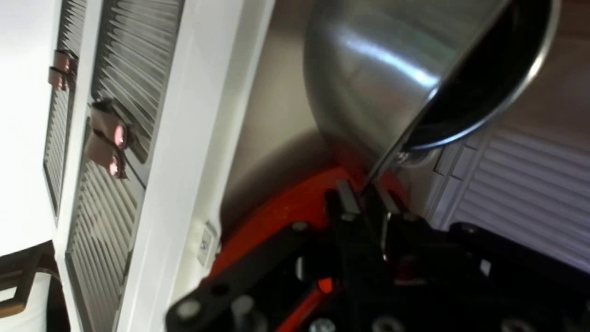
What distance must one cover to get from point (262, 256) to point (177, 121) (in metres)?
0.121

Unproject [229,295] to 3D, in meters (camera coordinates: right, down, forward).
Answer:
(-0.017, 0.033, 0.088)

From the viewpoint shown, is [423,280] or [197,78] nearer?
[423,280]

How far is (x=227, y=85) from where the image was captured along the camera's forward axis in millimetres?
165

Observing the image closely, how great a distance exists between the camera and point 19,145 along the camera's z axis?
58.9cm

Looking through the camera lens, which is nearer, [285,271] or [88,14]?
[285,271]

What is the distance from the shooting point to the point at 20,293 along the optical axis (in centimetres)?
92.8

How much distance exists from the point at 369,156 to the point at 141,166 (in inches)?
6.56

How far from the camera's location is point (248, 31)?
159mm

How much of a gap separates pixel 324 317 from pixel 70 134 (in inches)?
18.38

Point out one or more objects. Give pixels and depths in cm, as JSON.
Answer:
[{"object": "silver bowl", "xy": [374, 74], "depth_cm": 14.3}]

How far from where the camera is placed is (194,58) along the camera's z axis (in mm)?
185

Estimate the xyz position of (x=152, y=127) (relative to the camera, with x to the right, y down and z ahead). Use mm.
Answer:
(-108, -30, 255)

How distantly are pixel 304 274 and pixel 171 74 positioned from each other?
5.79 inches

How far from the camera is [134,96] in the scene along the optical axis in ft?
0.977

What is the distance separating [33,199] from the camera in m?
0.636

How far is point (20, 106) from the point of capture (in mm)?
568

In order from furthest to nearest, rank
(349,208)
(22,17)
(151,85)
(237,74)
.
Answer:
(22,17) > (151,85) > (237,74) > (349,208)
